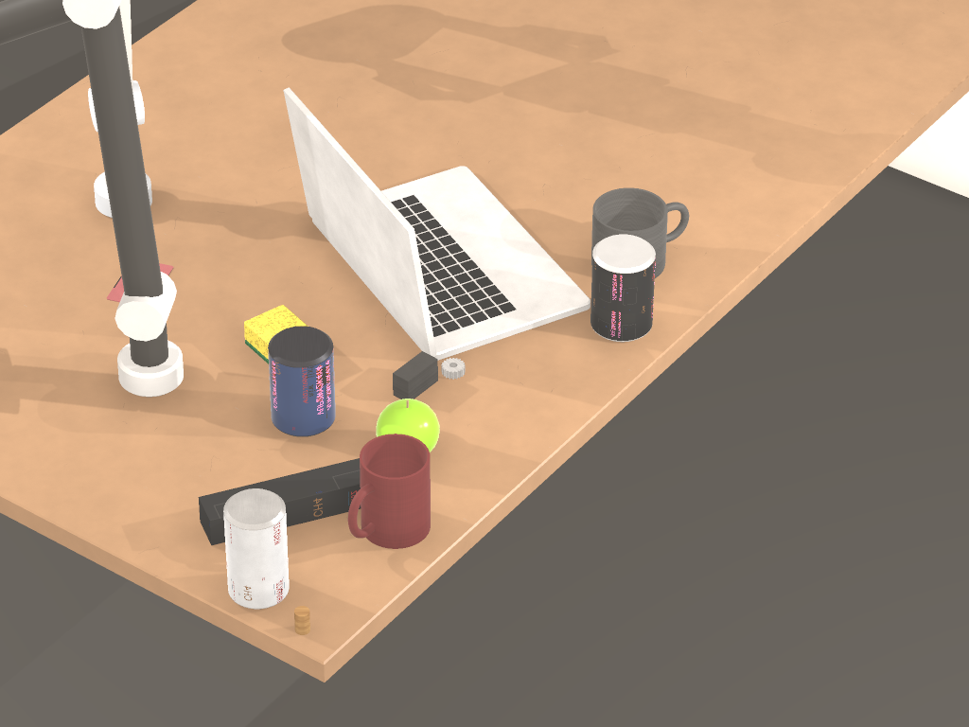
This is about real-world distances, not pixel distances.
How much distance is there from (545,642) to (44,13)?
129.2 centimetres

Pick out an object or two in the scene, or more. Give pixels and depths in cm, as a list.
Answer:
- laptop (455, 240): 417.5 cm
- can (302, 381): 384.5 cm

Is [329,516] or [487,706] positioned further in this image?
[487,706]

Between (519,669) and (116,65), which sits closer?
(116,65)

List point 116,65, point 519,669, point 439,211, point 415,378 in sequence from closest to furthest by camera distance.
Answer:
point 116,65 < point 415,378 < point 439,211 < point 519,669

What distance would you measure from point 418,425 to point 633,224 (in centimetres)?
49.5

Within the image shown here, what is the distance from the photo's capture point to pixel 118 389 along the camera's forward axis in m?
3.968

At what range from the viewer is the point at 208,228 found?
13.821ft

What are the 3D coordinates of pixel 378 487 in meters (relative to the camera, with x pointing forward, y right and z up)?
(3.704, -0.116, -0.135)

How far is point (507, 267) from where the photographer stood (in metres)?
4.134

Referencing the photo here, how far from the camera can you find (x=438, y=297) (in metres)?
4.085

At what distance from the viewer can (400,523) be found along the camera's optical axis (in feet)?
12.241

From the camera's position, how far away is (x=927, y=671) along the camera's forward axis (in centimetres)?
452.6

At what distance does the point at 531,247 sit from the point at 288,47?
0.555 meters

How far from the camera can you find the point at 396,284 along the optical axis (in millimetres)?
4000

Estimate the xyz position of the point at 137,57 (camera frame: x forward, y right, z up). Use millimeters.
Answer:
(4507, -458, 405)

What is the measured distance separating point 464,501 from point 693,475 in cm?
106.6

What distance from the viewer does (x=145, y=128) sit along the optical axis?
4380 mm
